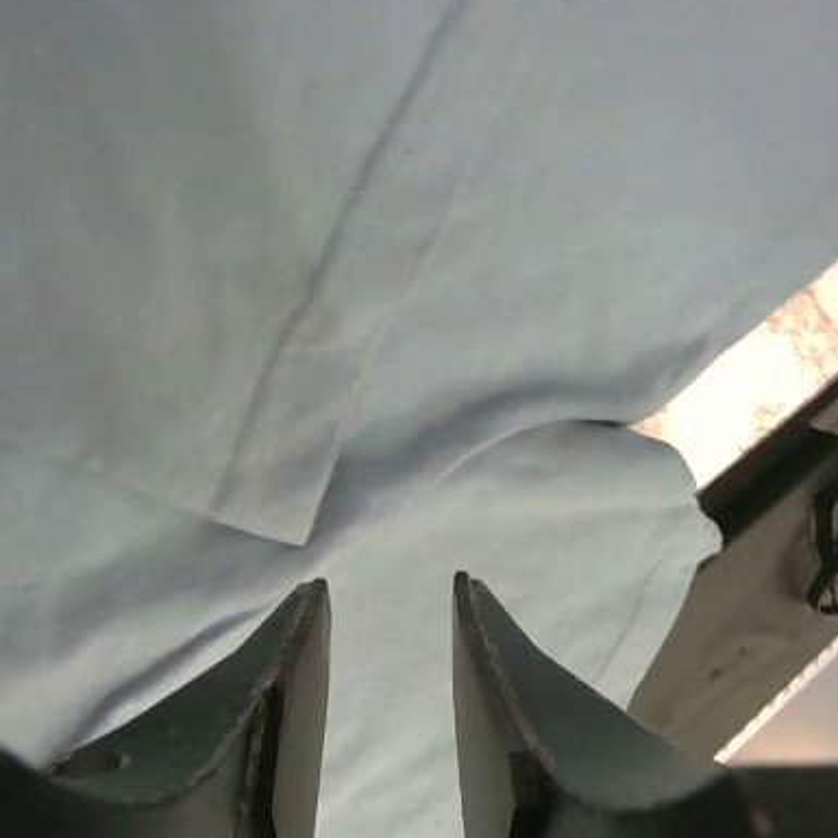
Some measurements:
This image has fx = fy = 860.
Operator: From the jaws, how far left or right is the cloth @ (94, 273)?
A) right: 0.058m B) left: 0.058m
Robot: B
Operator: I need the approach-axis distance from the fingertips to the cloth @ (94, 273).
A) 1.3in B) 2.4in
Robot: B
